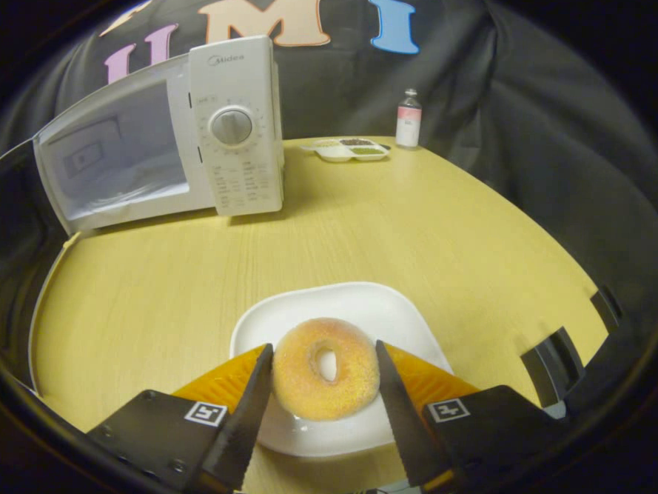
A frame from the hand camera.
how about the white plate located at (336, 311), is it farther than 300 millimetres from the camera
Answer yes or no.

No

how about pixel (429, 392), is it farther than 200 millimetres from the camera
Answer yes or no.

No

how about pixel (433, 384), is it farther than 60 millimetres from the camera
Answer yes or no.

Yes

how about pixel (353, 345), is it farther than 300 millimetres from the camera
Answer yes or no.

No

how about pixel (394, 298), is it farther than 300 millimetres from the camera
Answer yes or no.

No

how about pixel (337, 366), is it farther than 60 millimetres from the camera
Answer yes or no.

Yes

